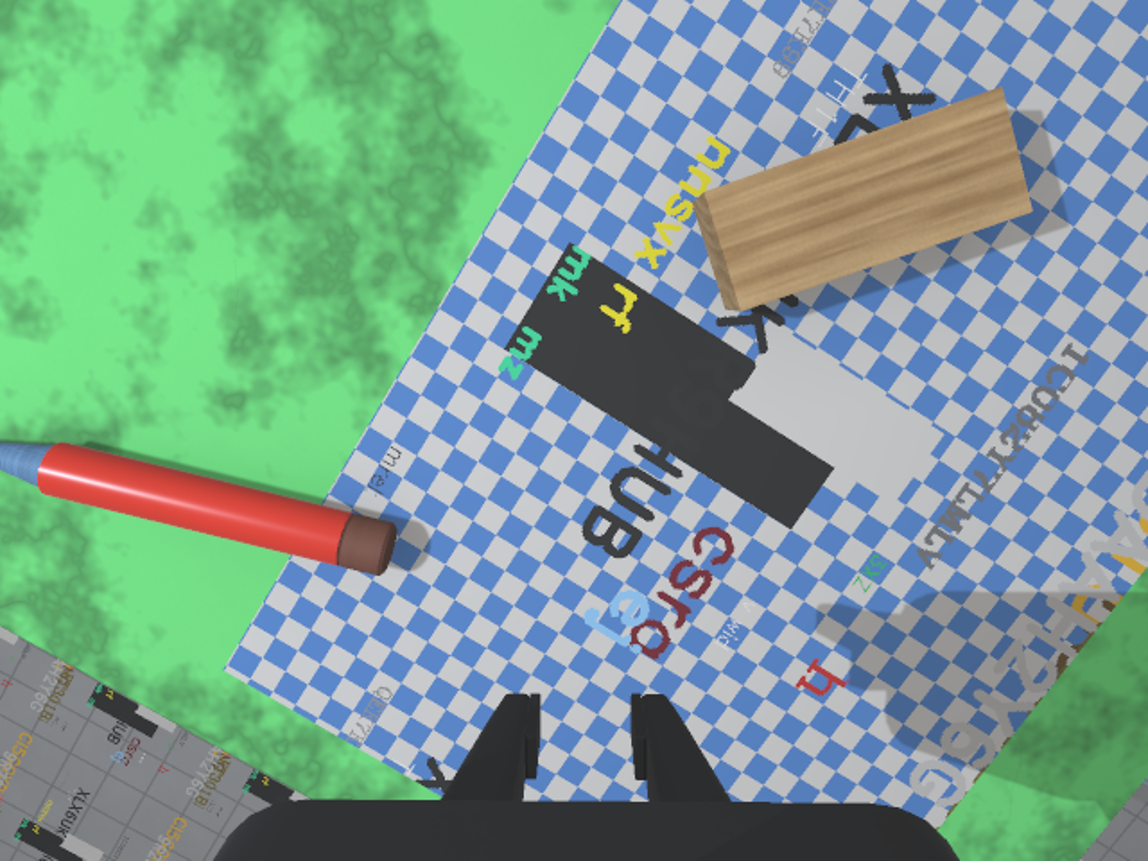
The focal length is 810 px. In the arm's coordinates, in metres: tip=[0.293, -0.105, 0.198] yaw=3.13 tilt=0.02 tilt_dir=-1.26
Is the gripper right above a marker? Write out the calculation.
Marker: at (203, 504)
Spot straight below the gripper: (587, 545)
Gap right in the picture ≈ -0.110 m
Gap up in the picture ≈ 0.016 m
Picture right, in the arm's axes = (cos(yaw), sin(yaw)) = (cos(3.13), sin(3.13)) = (-1.000, 0.012)
Picture up, in the arm's axes = (-sin(yaw), cos(yaw)) = (-0.012, -1.000)
Move = gap right × picture right + gap up × picture up = -0.110 × (-1.000, 0.012) + 0.016 × (-0.012, -1.000) = (0.110, -0.017) m
Goal = tip + move = (0.293, -0.105) + (0.110, -0.017) = (0.403, -0.122) m
Distance to move = √(0.110² + (-0.017)²) = 0.111 m
Lined up (within 0.02 m)? 0.111 ≥ 0.02, so no
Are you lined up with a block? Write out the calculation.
Block: at (863, 201)
Spot straight below the gripper: (587, 545)
Gap right in the picture ≈ 0.069 m
Gap up in the picture ≈ 0.099 m
Picture right, in the arm's axes = (cos(yaw), sin(yaw)) = (cos(3.13), sin(3.13)) = (-1.000, 0.012)
Picture up, in the arm's axes = (-sin(yaw), cos(yaw)) = (-0.012, -1.000)
Move = gap right × picture right + gap up × picture up = 0.069 × (-1.000, 0.012) + 0.099 × (-0.012, -1.000) = (-0.070, -0.098) m
Goal = tip + move = (0.293, -0.105) + (-0.070, -0.098) = (0.223, -0.203) m
Distance to move = √((-0.070)² + (-0.098)²) = 0.120 m
Lined up (within 0.02 m)? 0.120 ≥ 0.02, so no
